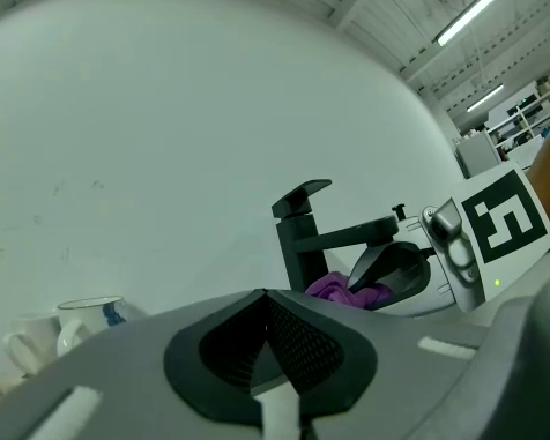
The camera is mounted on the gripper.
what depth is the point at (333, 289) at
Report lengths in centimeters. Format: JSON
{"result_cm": 17.9}
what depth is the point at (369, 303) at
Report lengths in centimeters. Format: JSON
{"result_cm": 16.4}
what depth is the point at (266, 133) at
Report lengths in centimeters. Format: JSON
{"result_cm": 32.4}
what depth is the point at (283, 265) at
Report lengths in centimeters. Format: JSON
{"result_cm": 27.6}
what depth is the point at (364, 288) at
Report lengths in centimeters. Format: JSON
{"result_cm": 18.0}
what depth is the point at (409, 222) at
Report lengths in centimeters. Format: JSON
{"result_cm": 15.9}
